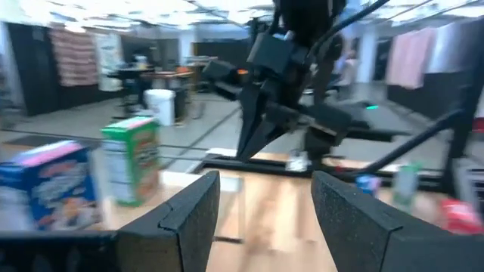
Swinging the camera left or right would put the red box seen at (463, 223) closer to the centre of view. Which is it?
right
Taking min over x of the image's centre point and the blue cereal box seen at (48, 191), which would be picked, the object or the centre?
the object
